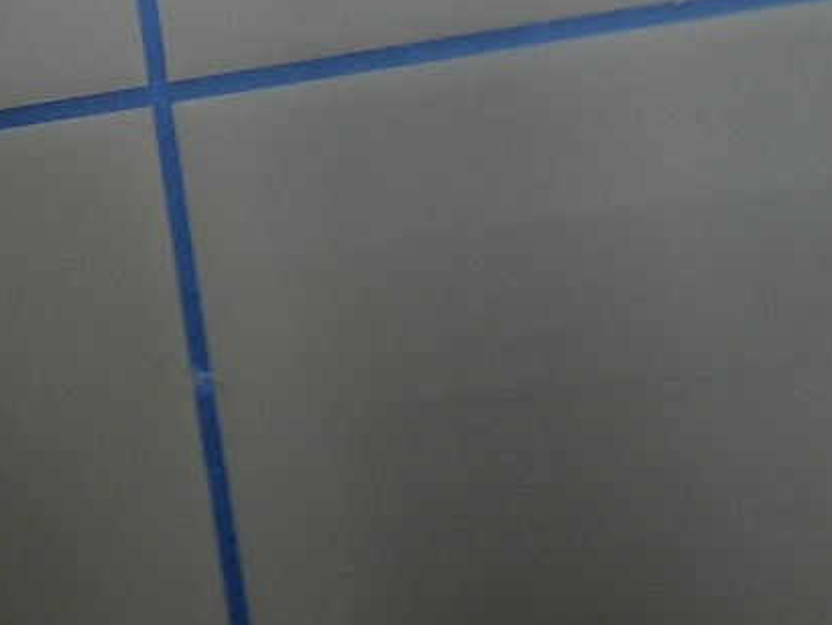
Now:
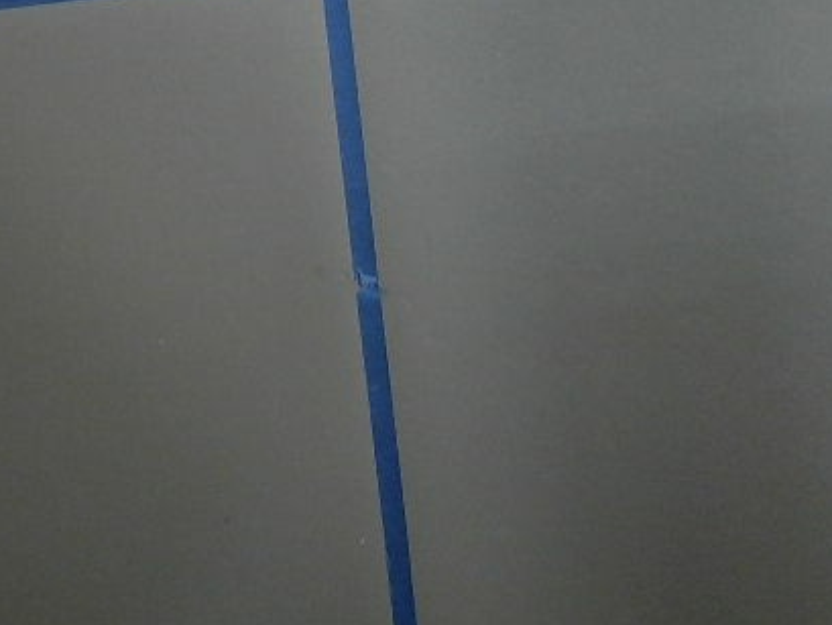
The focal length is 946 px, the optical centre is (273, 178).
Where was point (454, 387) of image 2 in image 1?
[282, 472]
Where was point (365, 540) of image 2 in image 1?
[207, 611]
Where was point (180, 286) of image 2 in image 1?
[41, 382]
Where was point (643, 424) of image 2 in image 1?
[455, 507]
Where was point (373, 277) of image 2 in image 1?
[207, 373]
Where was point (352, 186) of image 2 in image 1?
[186, 292]
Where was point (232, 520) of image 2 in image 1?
[91, 591]
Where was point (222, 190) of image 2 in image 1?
[75, 298]
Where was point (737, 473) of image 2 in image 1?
[546, 553]
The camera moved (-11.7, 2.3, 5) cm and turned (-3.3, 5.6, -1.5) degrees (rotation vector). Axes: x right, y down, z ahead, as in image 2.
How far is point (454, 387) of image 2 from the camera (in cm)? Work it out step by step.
Match in image 1: (282, 472)
Lens distortion: small
Corrected for the turn = (282, 472) rotated by (3.3, -5.6, 1.5) degrees = (183, 413)
Disparity in x = 183 - 454 = -271 px
Pixels from centre = 183 - 273 = -90 px
Depth = (focal length * move right - pixels from centre * move ahead) / disparity = (946 * (-11.7) - (-90) * 5) / (-271) = (-11068.2 - (-450)) / (-271) = -10618.2 / (-271) = 39.2 cm
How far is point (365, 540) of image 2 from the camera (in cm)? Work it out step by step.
Match in image 1: (207, 611)
Lens distortion: small
Corrected for the turn = (207, 611) rotated by (3.3, -5.6, 1.5) degrees = (105, 548)
Disparity in x = 105 - 365 = -260 px
Pixels from centre = 105 - 273 = -168 px
Depth = (focal length * move right - pixels from centre * move ahead) / disparity = (946 * (-11.7) - (-168) * 5) / (-260) = (-11068.2 - (-840)) / (-260) = -10228.2 / (-260) = 39.3 cm
